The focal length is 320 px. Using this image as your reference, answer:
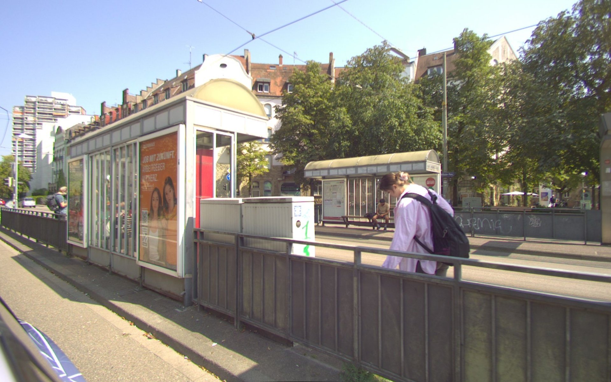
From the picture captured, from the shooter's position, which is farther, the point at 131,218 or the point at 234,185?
the point at 131,218

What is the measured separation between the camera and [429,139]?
2135 cm

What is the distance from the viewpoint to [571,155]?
635 inches

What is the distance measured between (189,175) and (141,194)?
123cm

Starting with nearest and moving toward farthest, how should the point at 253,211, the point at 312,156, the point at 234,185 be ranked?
the point at 253,211, the point at 234,185, the point at 312,156

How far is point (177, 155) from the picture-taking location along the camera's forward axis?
397 centimetres

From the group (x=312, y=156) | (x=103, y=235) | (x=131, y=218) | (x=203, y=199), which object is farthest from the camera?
(x=312, y=156)

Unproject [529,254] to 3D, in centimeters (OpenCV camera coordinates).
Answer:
(569, 157, 790)

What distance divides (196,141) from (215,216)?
101 centimetres

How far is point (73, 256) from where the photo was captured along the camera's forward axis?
23.5 feet

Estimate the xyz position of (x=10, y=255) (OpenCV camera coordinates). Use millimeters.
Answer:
(-7686, 1687, 8400)

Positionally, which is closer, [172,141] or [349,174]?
[172,141]

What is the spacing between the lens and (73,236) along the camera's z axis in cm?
693

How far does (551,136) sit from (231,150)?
54.3 feet

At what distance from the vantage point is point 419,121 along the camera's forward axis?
2125 cm

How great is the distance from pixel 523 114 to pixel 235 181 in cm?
1826

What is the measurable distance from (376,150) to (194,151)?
807 inches

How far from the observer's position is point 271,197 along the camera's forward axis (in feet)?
9.98

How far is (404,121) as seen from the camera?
24.4 meters

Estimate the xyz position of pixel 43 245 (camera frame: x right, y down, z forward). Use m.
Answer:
(-7.74, 1.63, 9.54)

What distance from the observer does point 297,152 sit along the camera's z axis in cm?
2793

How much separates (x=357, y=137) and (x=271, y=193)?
935 inches

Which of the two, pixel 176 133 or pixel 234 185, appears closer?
pixel 176 133
